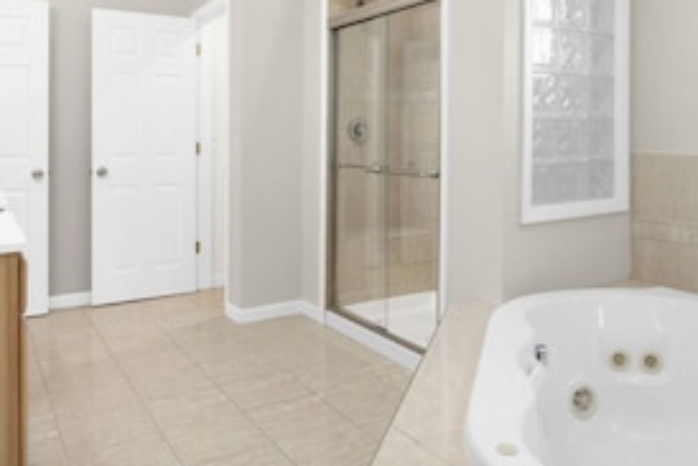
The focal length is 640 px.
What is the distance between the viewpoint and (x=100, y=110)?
13.9ft

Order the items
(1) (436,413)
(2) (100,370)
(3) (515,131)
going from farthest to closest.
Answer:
(2) (100,370), (3) (515,131), (1) (436,413)

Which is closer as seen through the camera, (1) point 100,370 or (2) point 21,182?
(1) point 100,370

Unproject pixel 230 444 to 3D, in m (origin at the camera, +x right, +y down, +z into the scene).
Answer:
(-0.42, 0.75, 2.52)

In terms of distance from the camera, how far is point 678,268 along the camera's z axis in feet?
8.67

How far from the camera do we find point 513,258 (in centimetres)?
252

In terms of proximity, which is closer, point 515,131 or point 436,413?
point 436,413

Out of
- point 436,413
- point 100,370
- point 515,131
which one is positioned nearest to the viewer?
point 436,413

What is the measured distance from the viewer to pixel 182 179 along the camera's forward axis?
14.9ft

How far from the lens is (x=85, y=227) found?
14.6 feet

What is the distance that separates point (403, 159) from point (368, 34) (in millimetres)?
742

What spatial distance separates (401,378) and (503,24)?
165 centimetres

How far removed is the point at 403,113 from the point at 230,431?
64.4 inches

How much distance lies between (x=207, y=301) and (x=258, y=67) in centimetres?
163

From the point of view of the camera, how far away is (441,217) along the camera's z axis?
278 cm

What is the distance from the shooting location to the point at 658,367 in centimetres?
226

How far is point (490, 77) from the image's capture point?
2.45 meters

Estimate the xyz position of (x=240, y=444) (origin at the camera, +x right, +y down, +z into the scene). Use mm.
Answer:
(-379, 749, 2511)

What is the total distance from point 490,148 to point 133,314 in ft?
8.88

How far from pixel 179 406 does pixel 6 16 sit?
268 cm

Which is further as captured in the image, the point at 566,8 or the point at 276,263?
the point at 276,263

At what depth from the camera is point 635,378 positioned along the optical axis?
2.25 metres

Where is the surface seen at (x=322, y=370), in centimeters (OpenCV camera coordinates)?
(-11, 63, 320)
